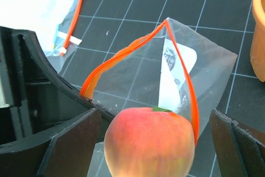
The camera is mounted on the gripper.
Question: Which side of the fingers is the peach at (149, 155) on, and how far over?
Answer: Left 0.1 inches.

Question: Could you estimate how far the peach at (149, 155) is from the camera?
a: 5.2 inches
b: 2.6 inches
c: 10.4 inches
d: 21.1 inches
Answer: a: 5.2 inches

